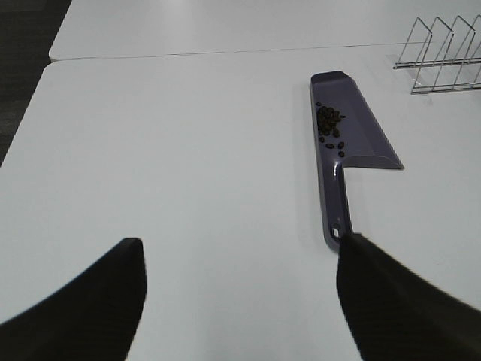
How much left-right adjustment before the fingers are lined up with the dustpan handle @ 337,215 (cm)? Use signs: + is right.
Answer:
11.9
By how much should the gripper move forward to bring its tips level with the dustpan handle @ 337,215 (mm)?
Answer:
282
